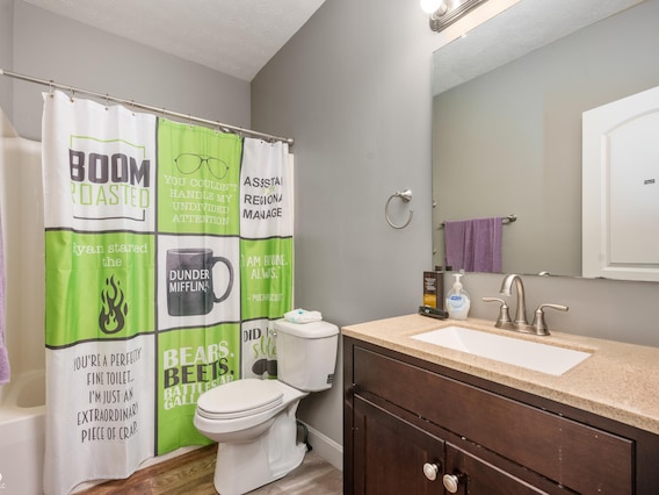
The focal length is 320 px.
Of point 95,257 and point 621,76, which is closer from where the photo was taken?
point 621,76

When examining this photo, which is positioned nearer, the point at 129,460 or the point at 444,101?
the point at 444,101

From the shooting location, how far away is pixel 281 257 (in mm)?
2175

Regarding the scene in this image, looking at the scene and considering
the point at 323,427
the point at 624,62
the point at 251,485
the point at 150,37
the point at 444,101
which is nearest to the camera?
the point at 624,62

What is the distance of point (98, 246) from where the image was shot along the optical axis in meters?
1.65

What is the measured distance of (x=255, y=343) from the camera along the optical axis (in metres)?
2.11

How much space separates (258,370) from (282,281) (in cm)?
59

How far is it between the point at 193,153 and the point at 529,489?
2.04 metres

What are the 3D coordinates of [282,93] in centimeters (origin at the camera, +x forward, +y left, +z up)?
(242, 35, 115)

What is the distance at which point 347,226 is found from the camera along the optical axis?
184 cm

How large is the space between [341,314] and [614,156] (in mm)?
1381

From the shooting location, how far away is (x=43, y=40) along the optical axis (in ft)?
6.78

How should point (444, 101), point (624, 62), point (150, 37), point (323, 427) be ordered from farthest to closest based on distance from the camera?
point (150, 37) → point (323, 427) → point (444, 101) → point (624, 62)

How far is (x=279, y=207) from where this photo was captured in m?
2.17

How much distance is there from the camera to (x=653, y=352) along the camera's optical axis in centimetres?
82

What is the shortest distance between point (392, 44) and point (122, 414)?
226 centimetres

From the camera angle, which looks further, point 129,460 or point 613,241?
point 129,460

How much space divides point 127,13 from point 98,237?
4.87ft

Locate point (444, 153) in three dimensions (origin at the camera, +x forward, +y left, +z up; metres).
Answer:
(1.36, -0.49, 0.40)

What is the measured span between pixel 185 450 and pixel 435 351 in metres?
1.79

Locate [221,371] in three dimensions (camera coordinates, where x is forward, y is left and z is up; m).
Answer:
(1.99, 0.66, -0.75)

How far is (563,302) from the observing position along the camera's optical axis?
1032 millimetres

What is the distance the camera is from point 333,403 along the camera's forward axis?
1.87 meters
